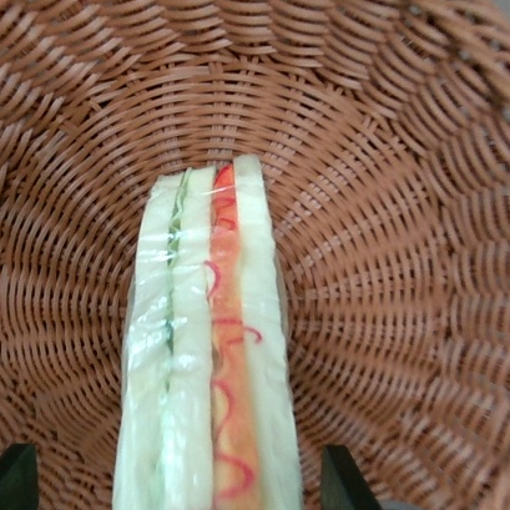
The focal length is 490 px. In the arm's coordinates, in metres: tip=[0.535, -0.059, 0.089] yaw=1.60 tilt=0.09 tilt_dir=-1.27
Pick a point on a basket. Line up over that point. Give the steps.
Basket: pixel (417, 240)
Going straight down, the gripper lands at: (183, 451)
Offset right in the picture ≈ 0.096 m
Offset up in the picture ≈ 0.065 m
Picture right, in the arm's axes = (cos(yaw), sin(yaw)) = (cos(1.60), sin(1.60)) = (-0.029, 1.000)
Picture up, in the arm's axes = (-sin(yaw), cos(yaw)) = (-1.000, -0.029)
Move = offset right × picture right + offset up × picture up = 0.096 × (-0.029, 1.000) + 0.065 × (-1.000, -0.029) = (-0.068, 0.094) m
New position = tip + move = (0.535, -0.059) + (-0.068, 0.094) = (0.467, 0.035) m
Distance to move = √((-0.068)² + 0.094²) = 0.116 m
Lined up before the move (within 0.02 m)? 0.116 ≥ 0.02, so no
